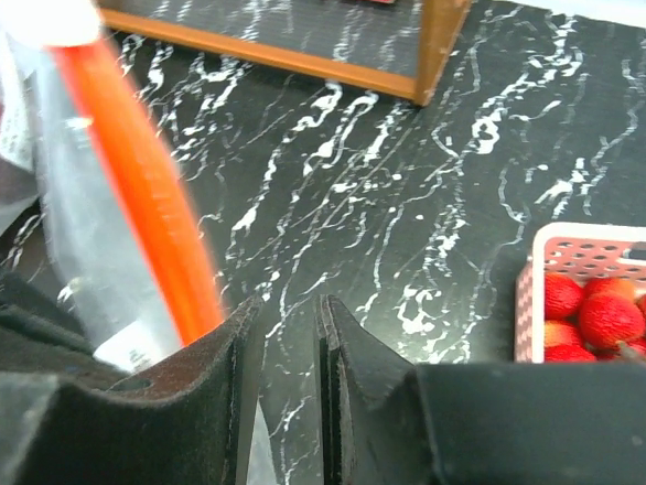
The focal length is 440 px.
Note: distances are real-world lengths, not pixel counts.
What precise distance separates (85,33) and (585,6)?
54.5 cm

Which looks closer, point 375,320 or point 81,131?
point 81,131

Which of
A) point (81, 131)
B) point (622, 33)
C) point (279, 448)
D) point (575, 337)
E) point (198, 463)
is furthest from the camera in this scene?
point (622, 33)

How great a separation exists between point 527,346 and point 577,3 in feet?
1.28

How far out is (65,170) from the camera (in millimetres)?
115

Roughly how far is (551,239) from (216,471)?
29.6 centimetres

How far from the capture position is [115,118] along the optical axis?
0.10 m

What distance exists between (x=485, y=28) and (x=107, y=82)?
49.0cm

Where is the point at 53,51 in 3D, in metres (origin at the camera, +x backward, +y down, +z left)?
(-0.092, -0.041, 0.058)

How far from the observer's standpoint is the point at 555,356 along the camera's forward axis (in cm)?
28.9

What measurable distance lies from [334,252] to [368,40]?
259mm

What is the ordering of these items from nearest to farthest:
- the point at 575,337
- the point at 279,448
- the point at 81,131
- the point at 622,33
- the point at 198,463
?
the point at 198,463, the point at 81,131, the point at 575,337, the point at 279,448, the point at 622,33

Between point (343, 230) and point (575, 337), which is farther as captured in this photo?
point (343, 230)

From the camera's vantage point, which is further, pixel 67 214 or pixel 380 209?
pixel 380 209

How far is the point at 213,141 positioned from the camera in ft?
1.57

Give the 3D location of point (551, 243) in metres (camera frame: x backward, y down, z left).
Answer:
(-0.311, 0.000, -0.163)

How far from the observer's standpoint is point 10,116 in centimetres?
39.7

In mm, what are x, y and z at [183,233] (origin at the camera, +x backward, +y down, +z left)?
(-124, -3, 40)

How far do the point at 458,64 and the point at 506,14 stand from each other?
8.7 centimetres

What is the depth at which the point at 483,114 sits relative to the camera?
44.4 centimetres

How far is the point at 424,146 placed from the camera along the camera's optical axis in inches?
17.26

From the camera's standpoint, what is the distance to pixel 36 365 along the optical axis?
124 mm

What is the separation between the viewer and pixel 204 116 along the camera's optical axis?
19.42 inches
